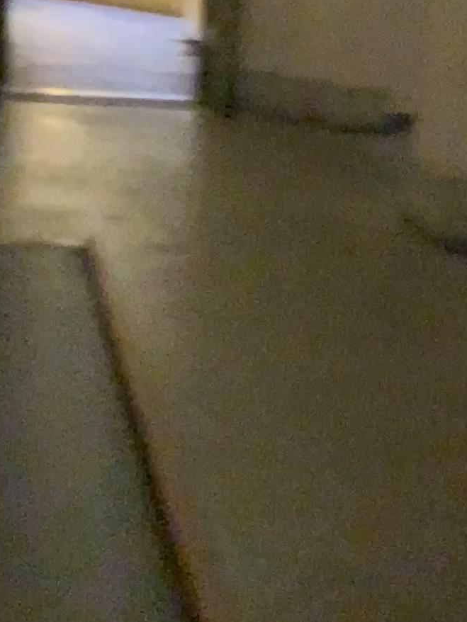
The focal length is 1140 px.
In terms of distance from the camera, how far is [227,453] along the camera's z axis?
329 cm

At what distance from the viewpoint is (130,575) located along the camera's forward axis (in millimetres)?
2138

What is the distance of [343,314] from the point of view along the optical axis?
4.48 meters

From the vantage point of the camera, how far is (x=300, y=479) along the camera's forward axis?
317 cm

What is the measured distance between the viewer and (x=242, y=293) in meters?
4.61

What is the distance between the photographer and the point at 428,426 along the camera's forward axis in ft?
11.7

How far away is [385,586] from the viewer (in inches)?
107

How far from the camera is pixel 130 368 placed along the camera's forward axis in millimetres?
3616
